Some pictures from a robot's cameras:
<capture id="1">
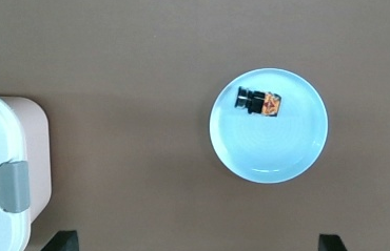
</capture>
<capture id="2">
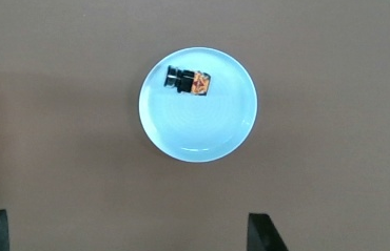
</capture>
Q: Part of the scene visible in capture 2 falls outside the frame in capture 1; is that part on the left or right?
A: Right
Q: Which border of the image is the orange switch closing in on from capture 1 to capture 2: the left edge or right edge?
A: Left edge
